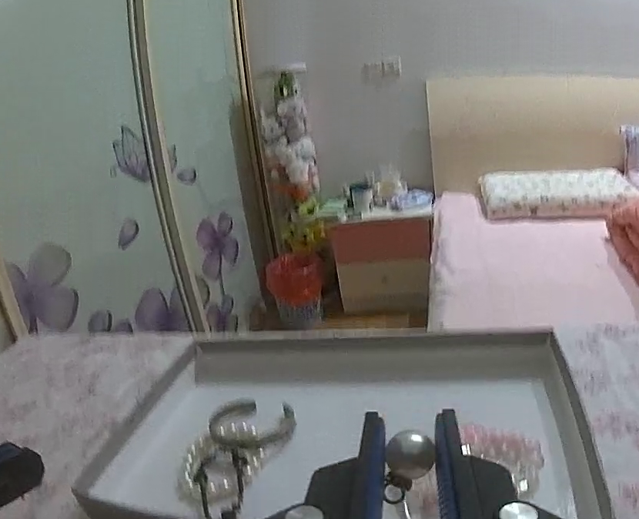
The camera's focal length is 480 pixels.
<question>What is the depth separation between the spot at (408, 443) and the spot at (128, 281), the farther of the two (feet)?</question>
<answer>4.4</answer>
<question>Tell me the distance between the spot at (441, 93) and the spot at (390, 49). Give it in feet.</question>
<answer>1.1</answer>
<question>I need the depth offset of the spot at (554, 170) relative to the spot at (451, 273), please. Give it in feet.</question>
<answer>2.1</answer>
<question>Give me the direct distance from the spot at (128, 281) to the spot at (451, 273). Give it in feet.</question>
<answer>3.3</answer>
